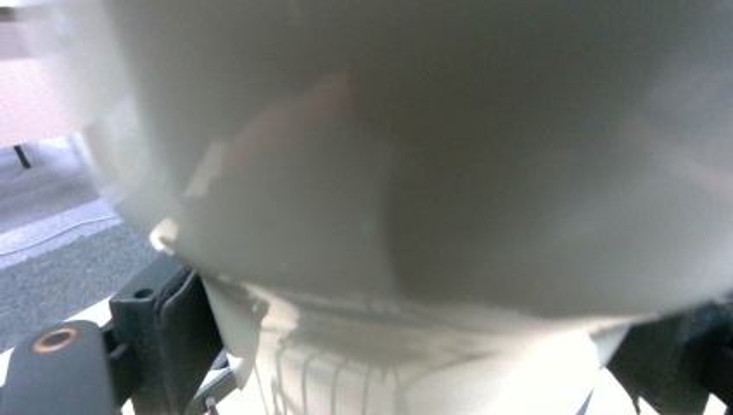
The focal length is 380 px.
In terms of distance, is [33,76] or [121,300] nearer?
[121,300]

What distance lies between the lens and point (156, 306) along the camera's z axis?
2.55 inches

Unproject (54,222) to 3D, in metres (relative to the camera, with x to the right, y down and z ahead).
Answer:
(-1.133, 0.052, 1.350)

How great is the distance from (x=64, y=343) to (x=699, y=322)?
0.348 feet

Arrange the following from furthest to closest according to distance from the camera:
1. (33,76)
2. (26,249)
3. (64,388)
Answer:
(26,249) > (33,76) > (64,388)

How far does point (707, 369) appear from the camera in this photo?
0.07 meters

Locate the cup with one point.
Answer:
[415, 173]

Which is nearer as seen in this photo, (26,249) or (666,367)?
(666,367)

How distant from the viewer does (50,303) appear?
105.8 cm

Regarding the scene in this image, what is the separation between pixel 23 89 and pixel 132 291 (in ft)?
4.69

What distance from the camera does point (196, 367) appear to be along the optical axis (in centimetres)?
7.5

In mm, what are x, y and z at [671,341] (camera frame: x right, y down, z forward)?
(54, 24, 65)

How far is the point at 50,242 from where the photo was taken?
126.1 cm

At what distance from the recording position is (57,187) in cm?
152.2

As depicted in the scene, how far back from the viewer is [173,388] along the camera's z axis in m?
0.07

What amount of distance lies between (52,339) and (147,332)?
0.046ft

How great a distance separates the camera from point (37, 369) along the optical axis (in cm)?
5.6
